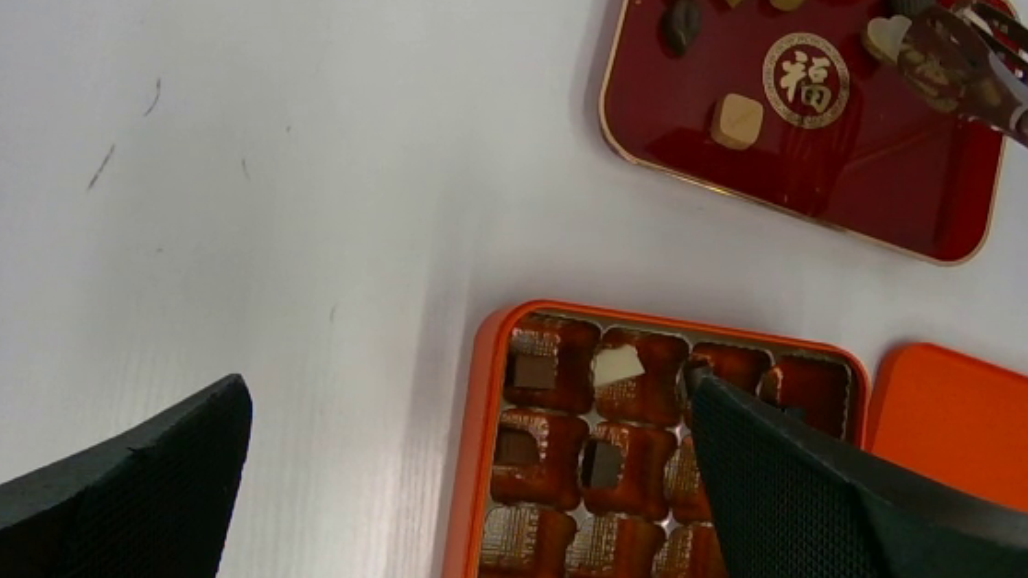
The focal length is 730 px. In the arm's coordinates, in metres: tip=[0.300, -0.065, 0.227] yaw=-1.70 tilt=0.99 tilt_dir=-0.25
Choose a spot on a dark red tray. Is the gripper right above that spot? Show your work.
Dark red tray: pixel (896, 172)
Going straight down, the gripper lands at: (393, 390)
Gap right in the image ≈ 0.284 m
Gap up in the image ≈ 0.125 m
Image right, in the arm's axes = (cos(yaw), sin(yaw)) = (cos(-1.70), sin(-1.70)) = (-0.129, -0.992)
Image up, in the arm's axes = (-sin(yaw), cos(yaw)) = (0.992, -0.129)
Move = gap right × image right + gap up × image up = 0.284 × (-0.129, -0.992) + 0.125 × (0.992, -0.129) = (0.087, -0.298) m
Target = tip + move = (0.300, -0.065) + (0.087, -0.298) = (0.387, -0.363) m
Distance to move = √(0.087² + (-0.298)²) = 0.310 m
Lined up (within 0.02 m)? 0.310 ≥ 0.02, so no
